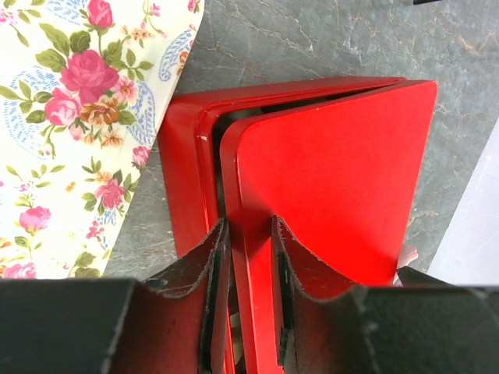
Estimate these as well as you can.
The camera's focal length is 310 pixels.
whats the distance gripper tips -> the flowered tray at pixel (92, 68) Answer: 4.5 inches
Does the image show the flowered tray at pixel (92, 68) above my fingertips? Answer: yes
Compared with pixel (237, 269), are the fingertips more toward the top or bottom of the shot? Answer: top
